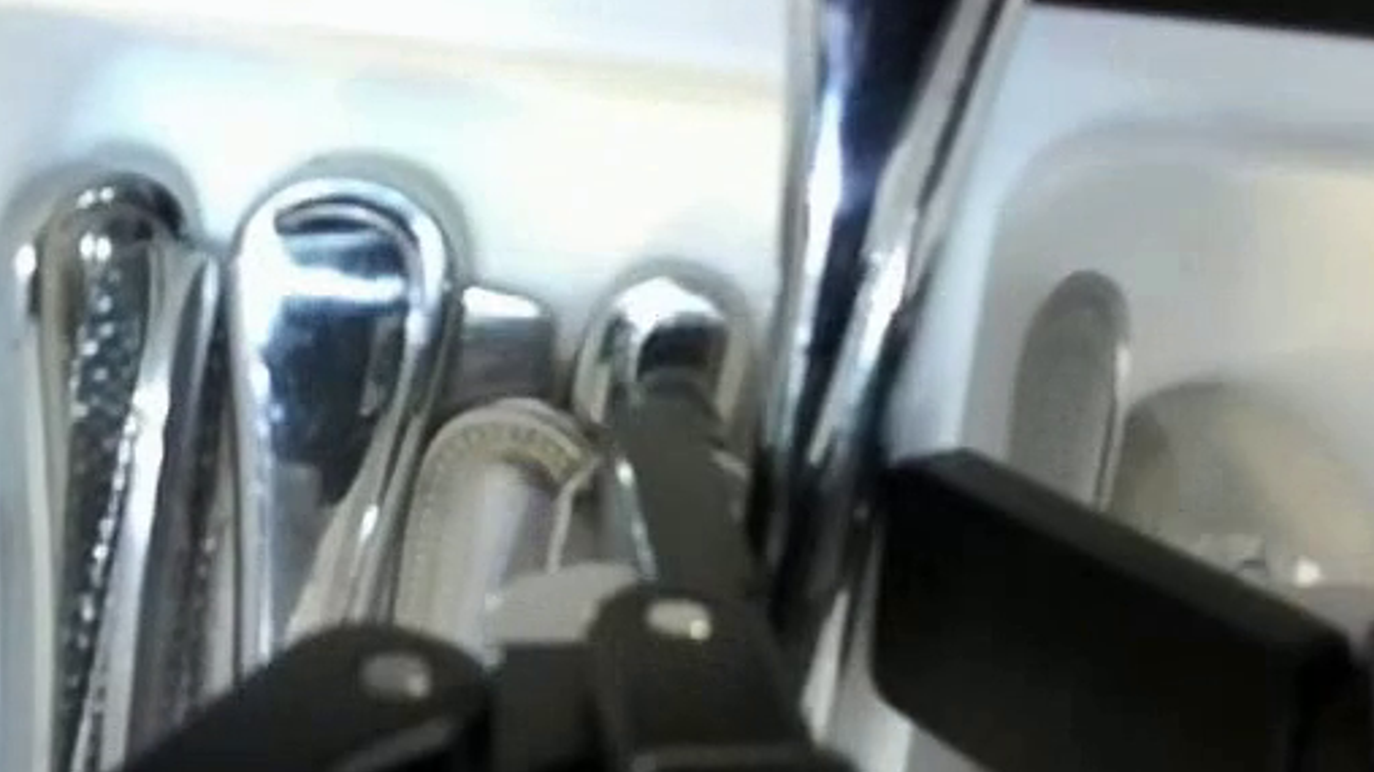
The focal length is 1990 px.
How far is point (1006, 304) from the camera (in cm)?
20.0
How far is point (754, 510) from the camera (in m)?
0.159
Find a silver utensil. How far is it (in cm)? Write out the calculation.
Position in the image: (109, 274)
Opposite edges: (18, 493), (211, 490)
Apparent span = sqrt((211 - 18)^2 + (493 - 490)^2) = 193 px
Actual span ≈ 1.9 cm
Depth = focal length * actual span / apparent span = 1990 * 1.9 / 193 = 19.6 cm
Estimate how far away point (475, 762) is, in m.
0.119
